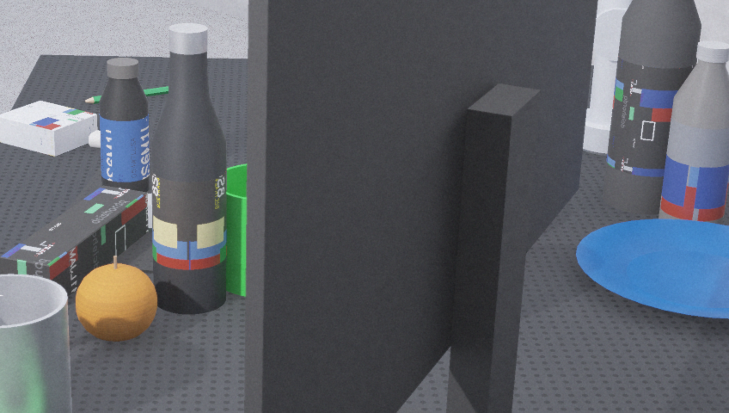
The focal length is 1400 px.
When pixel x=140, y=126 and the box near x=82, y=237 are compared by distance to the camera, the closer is the box near x=82, y=237.
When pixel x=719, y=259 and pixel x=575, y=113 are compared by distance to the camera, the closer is pixel x=575, y=113.
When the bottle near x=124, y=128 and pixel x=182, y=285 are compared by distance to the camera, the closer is pixel x=182, y=285.
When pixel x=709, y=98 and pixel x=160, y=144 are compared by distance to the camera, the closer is pixel x=160, y=144.
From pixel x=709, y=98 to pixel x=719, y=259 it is 149 millimetres.
